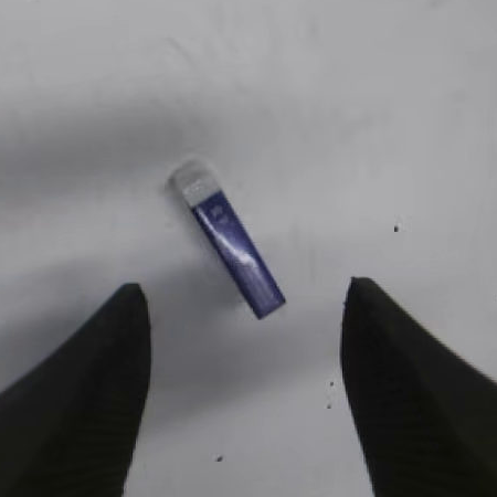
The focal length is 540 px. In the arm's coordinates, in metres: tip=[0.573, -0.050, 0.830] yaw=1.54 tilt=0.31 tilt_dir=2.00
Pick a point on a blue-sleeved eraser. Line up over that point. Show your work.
Blue-sleeved eraser: at (228, 241)
Where the gripper would land: (197, 240)
Error right in the image ~ 0.006 m
Error up in the image ~ 0.004 m
Image right, in the arm's axes = (cos(yaw), sin(yaw)) = (cos(1.54), sin(1.54)) = (0.031, 1.000)
Image up, in the arm's axes = (-sin(yaw), cos(yaw)) = (-1.000, 0.031)
Move = error right * image right + error up * image up = 0.006 * (0.031, 1.000) + 0.004 * (-1.000, 0.031) = (-0.004, 0.006) m
Target = tip + move = (0.573, -0.050) + (-0.004, 0.006) = (0.569, -0.044) m
Length of the move = sqrt((-0.004)**2 + 0.006**2) = 0.007 m
Already lined up (within 0.02 m)? 0.007 < 0.02, so yes
